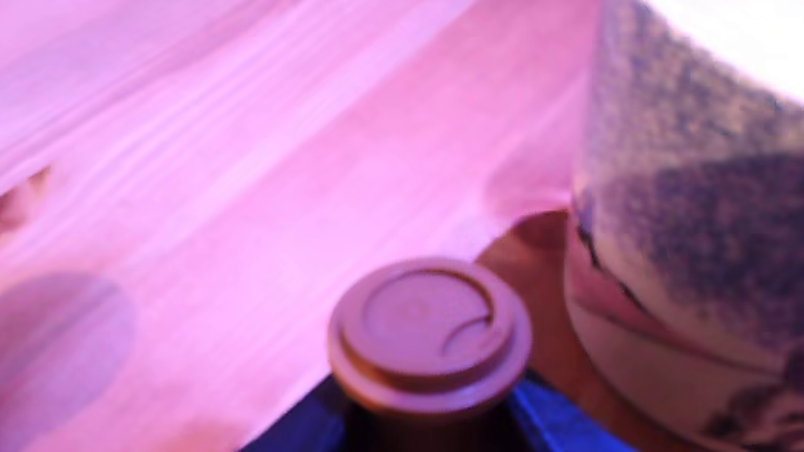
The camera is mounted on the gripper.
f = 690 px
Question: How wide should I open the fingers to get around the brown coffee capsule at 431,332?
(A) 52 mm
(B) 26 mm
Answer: B

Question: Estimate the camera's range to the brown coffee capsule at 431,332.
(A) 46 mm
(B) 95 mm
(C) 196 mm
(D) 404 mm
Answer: B

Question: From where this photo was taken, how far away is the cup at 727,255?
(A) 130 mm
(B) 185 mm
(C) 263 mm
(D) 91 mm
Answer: D

